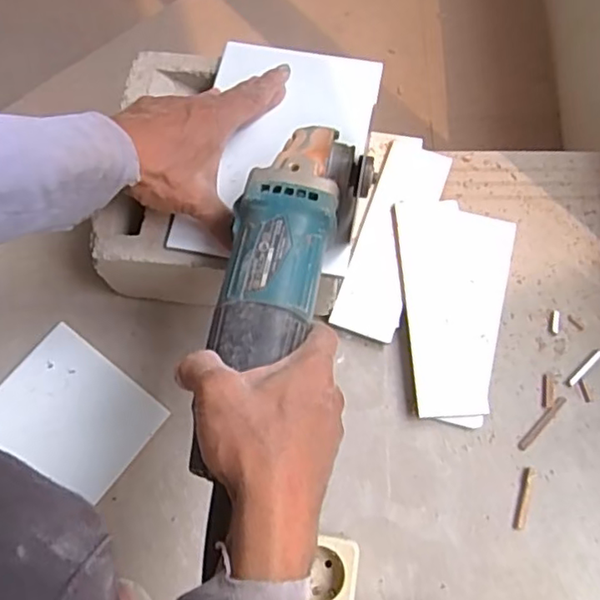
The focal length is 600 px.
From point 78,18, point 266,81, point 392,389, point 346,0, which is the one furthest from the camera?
point 78,18

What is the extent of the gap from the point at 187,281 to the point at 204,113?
13.6 cm

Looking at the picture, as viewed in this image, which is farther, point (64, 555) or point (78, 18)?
point (78, 18)

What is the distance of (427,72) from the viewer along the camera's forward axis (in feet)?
2.678

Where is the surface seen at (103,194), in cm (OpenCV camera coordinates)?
(-13.0, -7.0, 39.9)

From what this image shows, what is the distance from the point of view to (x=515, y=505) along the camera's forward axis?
0.485 m

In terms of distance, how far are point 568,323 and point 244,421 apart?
0.354m

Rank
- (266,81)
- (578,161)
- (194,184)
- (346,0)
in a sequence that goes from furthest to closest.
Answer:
(346,0)
(578,161)
(266,81)
(194,184)

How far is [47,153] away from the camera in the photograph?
1.158ft

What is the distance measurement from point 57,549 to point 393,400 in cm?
39.0

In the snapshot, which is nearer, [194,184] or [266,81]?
[194,184]

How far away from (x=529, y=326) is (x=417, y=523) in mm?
197

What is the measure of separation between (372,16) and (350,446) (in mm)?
645

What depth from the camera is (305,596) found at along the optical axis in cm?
28.3

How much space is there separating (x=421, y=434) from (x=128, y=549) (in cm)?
25.5

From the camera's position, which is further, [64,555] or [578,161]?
[578,161]

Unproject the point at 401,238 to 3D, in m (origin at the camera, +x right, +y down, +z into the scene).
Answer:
(0.094, -0.057, 0.555)

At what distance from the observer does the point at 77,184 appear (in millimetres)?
377

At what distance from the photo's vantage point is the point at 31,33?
46.68 inches

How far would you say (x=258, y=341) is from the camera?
35.1 cm

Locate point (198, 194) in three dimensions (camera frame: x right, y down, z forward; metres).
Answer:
(-0.072, -0.075, 0.427)

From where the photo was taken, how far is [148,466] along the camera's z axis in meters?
0.506

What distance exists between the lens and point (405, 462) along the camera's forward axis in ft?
1.638
